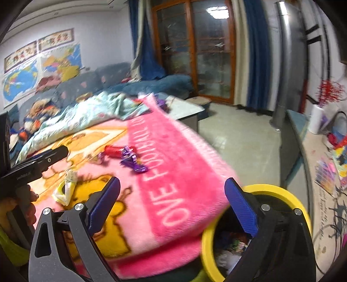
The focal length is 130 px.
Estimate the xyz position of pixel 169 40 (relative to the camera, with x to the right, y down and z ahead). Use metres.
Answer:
(-0.092, -2.088, 2.196)

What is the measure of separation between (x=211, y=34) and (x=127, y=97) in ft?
7.272

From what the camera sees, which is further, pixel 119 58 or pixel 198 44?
pixel 119 58

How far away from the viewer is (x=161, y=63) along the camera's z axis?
2527mm

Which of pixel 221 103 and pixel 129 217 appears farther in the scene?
pixel 221 103

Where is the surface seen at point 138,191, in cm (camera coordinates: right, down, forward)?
(-6.9, 10.0, 24.6)

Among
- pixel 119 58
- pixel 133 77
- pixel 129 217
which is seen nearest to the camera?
pixel 129 217

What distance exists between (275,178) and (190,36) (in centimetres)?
252.5

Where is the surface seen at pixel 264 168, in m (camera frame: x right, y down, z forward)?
(0.782, 0.233, 0.941)

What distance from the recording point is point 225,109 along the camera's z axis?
2.016 metres

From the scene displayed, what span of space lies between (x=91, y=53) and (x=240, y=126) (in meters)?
3.323

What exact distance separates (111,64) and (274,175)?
369.5 centimetres

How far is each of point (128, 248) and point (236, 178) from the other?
0.790 ft

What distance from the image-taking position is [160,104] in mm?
851

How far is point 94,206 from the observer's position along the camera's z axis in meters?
0.067

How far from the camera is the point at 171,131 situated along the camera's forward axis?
1.400ft

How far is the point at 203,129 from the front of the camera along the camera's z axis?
1.539 m

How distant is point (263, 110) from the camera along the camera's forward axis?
1739mm

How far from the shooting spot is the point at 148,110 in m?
0.582

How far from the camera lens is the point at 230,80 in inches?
80.22

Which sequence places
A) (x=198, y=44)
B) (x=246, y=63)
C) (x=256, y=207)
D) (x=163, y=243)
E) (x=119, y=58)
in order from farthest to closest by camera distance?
(x=119, y=58) → (x=198, y=44) → (x=246, y=63) → (x=163, y=243) → (x=256, y=207)

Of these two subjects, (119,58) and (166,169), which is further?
(119,58)

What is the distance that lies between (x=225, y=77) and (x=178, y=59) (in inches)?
39.78
